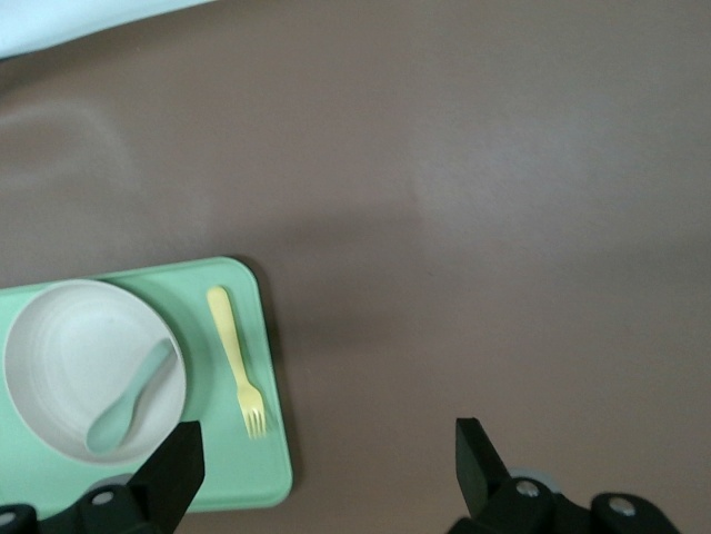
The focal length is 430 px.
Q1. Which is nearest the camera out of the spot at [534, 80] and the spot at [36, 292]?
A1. the spot at [534, 80]

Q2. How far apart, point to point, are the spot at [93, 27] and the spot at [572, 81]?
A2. 449 millimeters

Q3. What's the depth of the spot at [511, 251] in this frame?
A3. 398 millimeters

